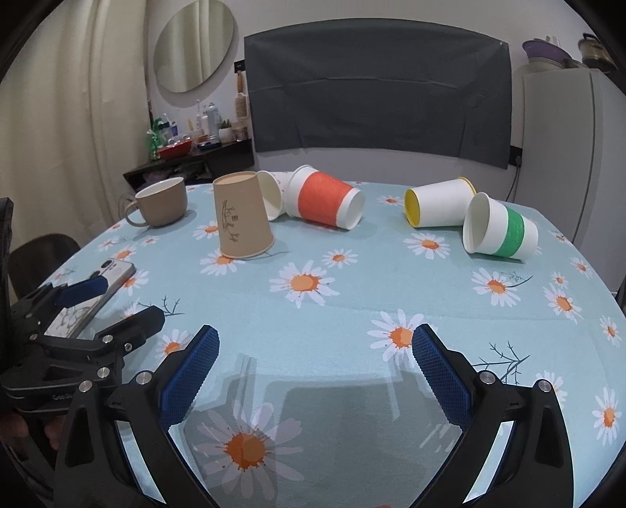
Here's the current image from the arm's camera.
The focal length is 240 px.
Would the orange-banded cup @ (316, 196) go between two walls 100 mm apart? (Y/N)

Y

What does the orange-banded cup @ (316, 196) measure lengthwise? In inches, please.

about 4.1 in

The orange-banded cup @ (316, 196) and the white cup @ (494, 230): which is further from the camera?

the orange-banded cup

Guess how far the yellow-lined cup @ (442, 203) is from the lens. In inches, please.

about 10.6 in

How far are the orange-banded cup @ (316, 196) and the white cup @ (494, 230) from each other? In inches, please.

about 8.4 in

